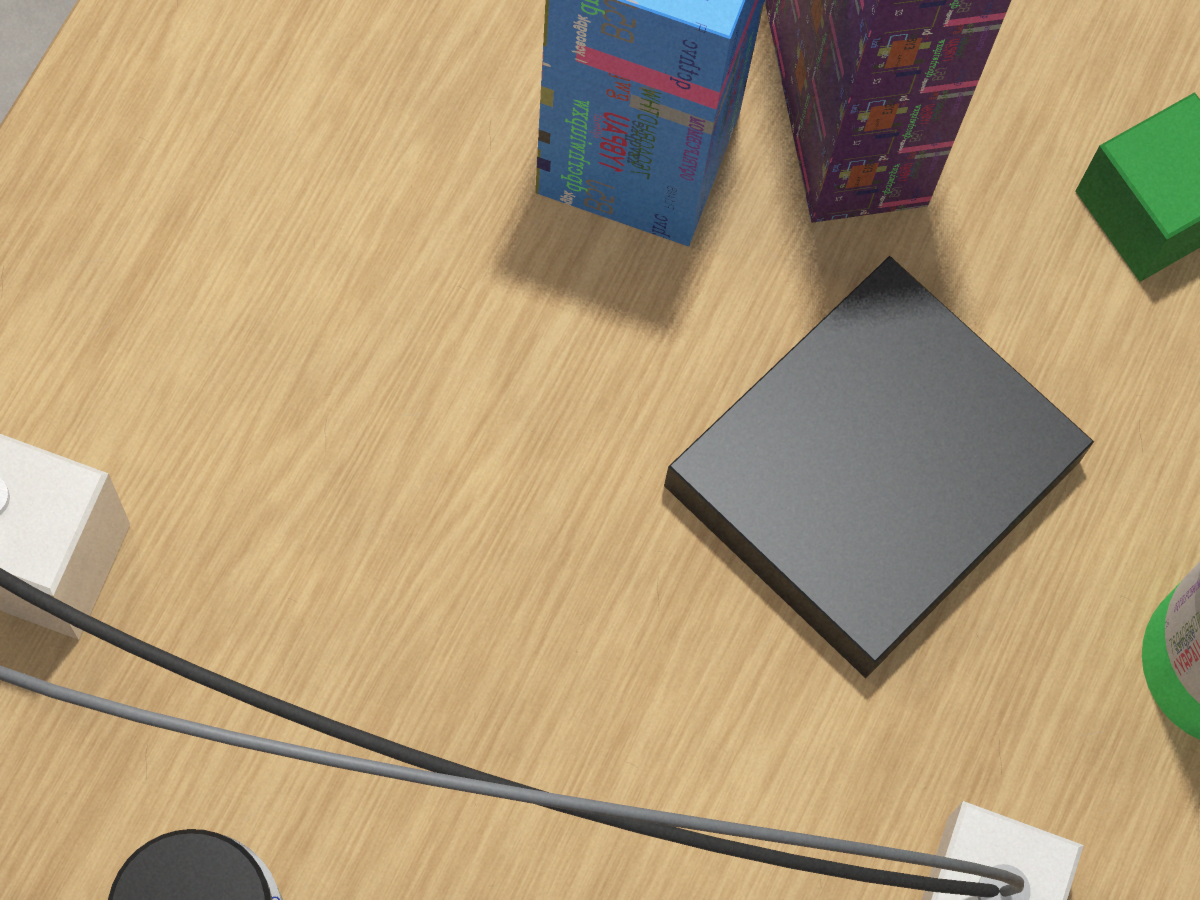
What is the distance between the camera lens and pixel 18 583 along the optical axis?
2.940ft

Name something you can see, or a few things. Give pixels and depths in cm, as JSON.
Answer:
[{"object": "box", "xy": [876, 465], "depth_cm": 111.2}]

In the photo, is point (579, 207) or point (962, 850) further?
point (579, 207)

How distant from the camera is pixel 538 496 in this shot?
3.710ft

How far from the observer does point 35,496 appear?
3.424 ft

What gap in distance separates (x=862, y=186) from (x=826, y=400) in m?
0.100

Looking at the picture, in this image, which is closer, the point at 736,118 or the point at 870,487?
the point at 870,487

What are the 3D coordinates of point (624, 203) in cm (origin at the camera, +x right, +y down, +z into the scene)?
(1.1, -10.9, 115.2)

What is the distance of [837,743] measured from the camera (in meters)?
1.102

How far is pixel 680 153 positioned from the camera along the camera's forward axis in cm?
108.6

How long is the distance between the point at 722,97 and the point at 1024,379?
0.628ft

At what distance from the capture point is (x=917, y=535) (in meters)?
1.102

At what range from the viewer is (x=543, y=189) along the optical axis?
1.169 meters

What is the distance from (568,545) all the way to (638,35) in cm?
23.6

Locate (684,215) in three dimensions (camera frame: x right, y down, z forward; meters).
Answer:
(0.037, -0.103, 1.141)

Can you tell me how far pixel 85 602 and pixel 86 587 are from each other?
0.40 inches

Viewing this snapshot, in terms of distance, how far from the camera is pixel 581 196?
116.1cm

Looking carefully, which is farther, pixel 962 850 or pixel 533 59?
pixel 533 59
